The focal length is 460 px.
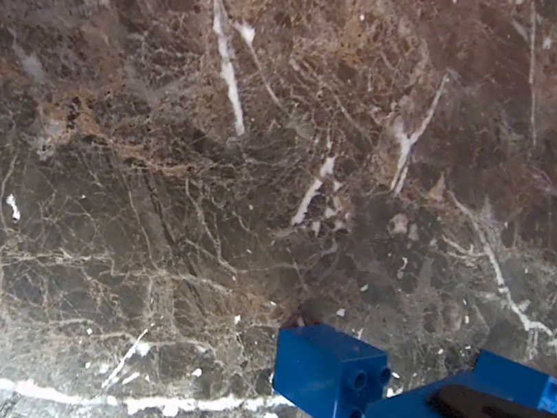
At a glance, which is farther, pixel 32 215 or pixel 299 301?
pixel 299 301

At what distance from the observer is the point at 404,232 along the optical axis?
0.310 m

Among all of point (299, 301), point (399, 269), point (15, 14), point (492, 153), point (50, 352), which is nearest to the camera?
point (15, 14)

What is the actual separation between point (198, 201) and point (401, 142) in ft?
0.440

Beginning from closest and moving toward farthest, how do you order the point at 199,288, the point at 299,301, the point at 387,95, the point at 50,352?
the point at 50,352, the point at 199,288, the point at 299,301, the point at 387,95

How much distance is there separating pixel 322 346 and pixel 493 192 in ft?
0.586

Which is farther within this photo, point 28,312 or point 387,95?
point 387,95

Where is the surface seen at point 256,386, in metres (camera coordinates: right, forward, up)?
(-0.013, 0.249, -0.086)

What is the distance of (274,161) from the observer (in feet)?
0.776

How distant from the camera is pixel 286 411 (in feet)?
0.875

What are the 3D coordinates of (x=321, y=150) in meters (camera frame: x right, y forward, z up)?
(0.018, 0.257, 0.028)

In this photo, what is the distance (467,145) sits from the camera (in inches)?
13.24

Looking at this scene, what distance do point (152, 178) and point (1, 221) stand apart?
0.213 ft

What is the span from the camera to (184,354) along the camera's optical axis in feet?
0.707

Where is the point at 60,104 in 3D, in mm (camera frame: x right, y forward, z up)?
(-81, 161, 38)

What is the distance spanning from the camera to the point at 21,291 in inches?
6.25

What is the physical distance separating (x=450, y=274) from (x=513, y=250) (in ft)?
0.219

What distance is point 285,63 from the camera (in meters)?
0.233

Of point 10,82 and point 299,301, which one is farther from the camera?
point 299,301

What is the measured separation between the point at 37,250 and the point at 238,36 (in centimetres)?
12.3

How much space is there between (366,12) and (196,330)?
0.171 m

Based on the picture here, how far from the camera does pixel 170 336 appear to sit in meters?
0.209

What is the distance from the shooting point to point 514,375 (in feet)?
1.202
